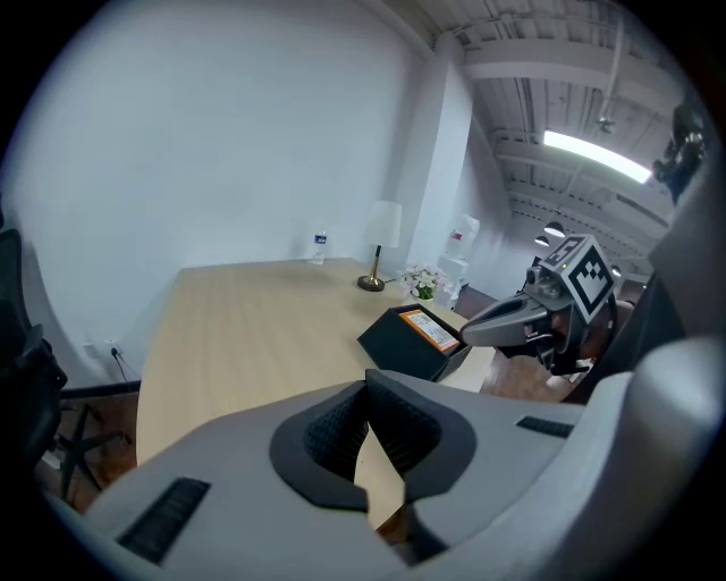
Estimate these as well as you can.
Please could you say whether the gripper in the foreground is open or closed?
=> Its tips appear closed together
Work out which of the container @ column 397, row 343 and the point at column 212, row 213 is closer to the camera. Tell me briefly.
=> Pretty sure it's the container @ column 397, row 343.
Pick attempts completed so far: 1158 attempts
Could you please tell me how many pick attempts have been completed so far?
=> So far, 1158 pick attempts have been completed.
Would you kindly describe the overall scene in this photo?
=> A light wooden table stands against a white wall, with a lamp, a small bottle, some flowers and a dark box with an orange and white label on it. A black office chair is on the left, and another robotic gripper with a black and white square marker is on the right. The room has a white ceiling with exposed beams and a bright strip light.
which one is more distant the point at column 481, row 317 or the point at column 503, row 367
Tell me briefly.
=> Looks like the point at column 503, row 367.
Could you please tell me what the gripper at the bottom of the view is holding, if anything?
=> Nothing
